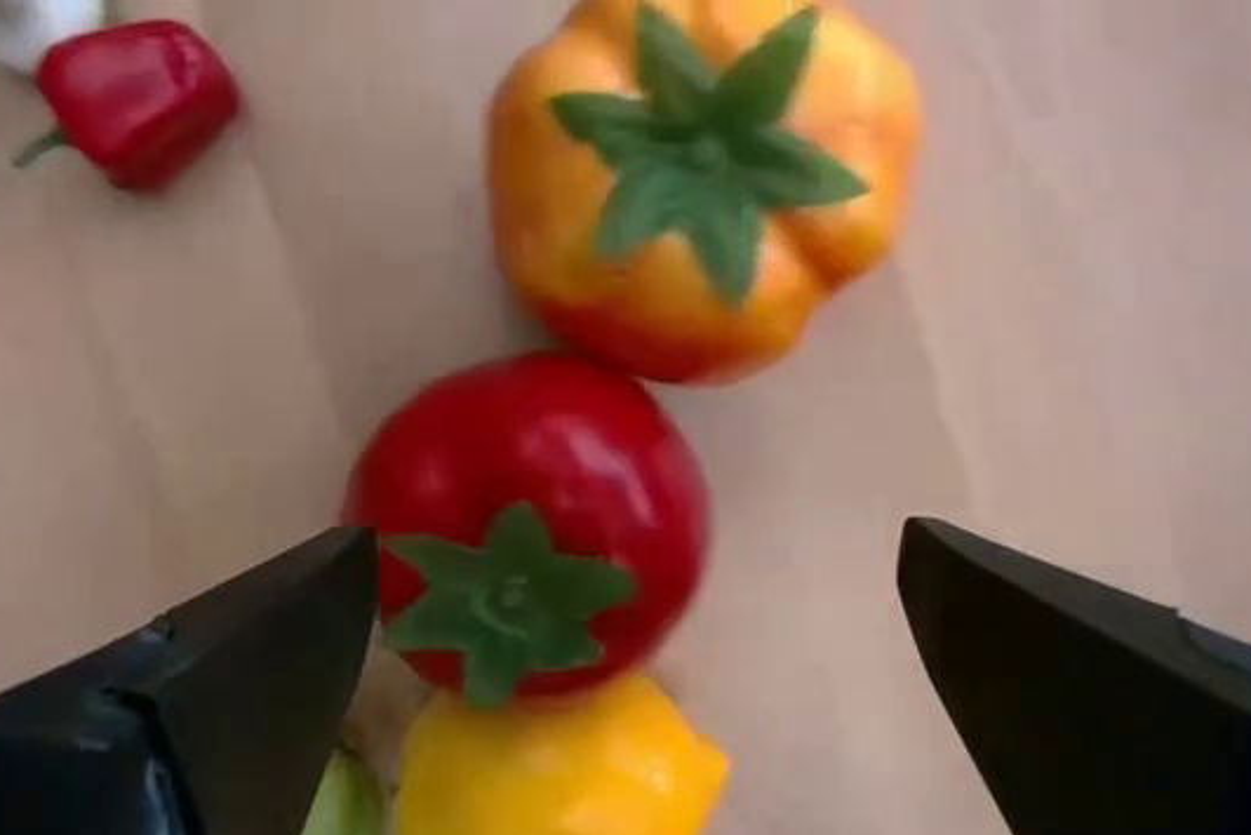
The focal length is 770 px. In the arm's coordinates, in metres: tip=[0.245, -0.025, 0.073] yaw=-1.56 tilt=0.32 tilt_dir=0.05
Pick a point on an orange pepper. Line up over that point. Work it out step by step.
Orange pepper: at (699, 175)
Going straight down, the gripper lands at: (628, 529)
Error right in the image: about 0.012 m
Error up in the image: about 0.059 m
Image right, in the arm's axes = (cos(yaw), sin(yaw)) = (cos(-1.56), sin(-1.56)) = (0.011, -1.000)
Image up, in the arm's axes = (-sin(yaw), cos(yaw)) = (1.000, 0.011)
Move = error right * image right + error up * image up = 0.012 * (0.011, -1.000) + 0.059 * (1.000, 0.011) = (0.059, -0.011) m
Target = tip + move = (0.245, -0.025) + (0.059, -0.011) = (0.304, -0.036) m
Distance to move = sqrt(0.059^2 + (-0.011)^2) = 0.060 m
Already lined up (within 0.02 m)? 0.060 >= 0.02, so no
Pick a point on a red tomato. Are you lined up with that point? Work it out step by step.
Red tomato: at (520, 530)
Going straight down, the gripper lands at: (628, 529)
Error right in the image: about -0.018 m
Error up in the image: about 0.000 m
Image right, in the arm's axes = (cos(yaw), sin(yaw)) = (cos(-1.56), sin(-1.56)) = (0.011, -1.000)
Image up, in the arm's axes = (-sin(yaw), cos(yaw)) = (1.000, 0.011)
Move = error right * image right + error up * image up = -0.018 * (0.011, -1.000) + 0.000 * (1.000, 0.011) = (0.000, 0.018) m
Target = tip + move = (0.245, -0.025) + (0.000, 0.018) = (0.245, -0.007) m
Distance to move = sqrt(0.000^2 + 0.018^2) = 0.018 m
Lined up (within 0.02 m)? 0.018 < 0.02, so yes
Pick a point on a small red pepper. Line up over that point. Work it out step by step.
Small red pepper: at (135, 99)
Going straight down, the gripper lands at: (628, 529)
Error right in the image: about -0.101 m
Error up in the image: about 0.085 m
Image right, in the arm's axes = (cos(yaw), sin(yaw)) = (cos(-1.56), sin(-1.56)) = (0.011, -1.000)
Image up, in the arm's axes = (-sin(yaw), cos(yaw)) = (1.000, 0.011)
Move = error right * image right + error up * image up = -0.101 * (0.011, -1.000) + 0.085 * (1.000, 0.011) = (0.084, 0.102) m
Target = tip + move = (0.245, -0.025) + (0.084, 0.102) = (0.329, 0.077) m
Distance to move = sqrt(0.084^2 + 0.102^2) = 0.132 m
Already lined up (within 0.02 m)? 0.132 >= 0.02, so no
